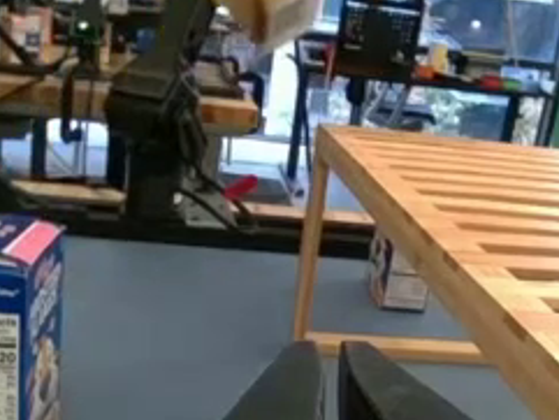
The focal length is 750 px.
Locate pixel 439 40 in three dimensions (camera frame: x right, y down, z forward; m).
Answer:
(0.865, -0.913, 4.173)

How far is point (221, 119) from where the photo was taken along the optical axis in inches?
69.75

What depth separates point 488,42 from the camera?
419.2cm

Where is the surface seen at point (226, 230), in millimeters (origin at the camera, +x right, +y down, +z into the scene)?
(-55, 22, 780)

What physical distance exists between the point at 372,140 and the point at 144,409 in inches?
8.55

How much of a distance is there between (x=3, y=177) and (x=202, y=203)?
0.199m

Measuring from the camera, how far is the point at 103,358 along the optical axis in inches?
19.94

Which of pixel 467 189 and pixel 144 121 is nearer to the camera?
pixel 467 189

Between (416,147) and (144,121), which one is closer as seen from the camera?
(416,147)

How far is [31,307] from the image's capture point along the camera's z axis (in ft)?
1.098

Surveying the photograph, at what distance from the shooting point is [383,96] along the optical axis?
4.306 meters

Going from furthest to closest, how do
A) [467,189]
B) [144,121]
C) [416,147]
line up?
[144,121]
[416,147]
[467,189]

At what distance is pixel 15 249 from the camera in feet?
1.101

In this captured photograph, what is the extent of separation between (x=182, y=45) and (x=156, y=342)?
317 millimetres

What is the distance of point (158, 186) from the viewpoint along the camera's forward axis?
754 mm

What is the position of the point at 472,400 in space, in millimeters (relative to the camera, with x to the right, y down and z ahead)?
(132, 131, 514)

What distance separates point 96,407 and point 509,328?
0.995 ft

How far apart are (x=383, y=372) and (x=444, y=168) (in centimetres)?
32.8

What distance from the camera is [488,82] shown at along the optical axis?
157.77 inches

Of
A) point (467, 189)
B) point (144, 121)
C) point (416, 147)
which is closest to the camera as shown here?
point (467, 189)

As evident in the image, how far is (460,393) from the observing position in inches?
20.59

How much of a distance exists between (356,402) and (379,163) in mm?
321
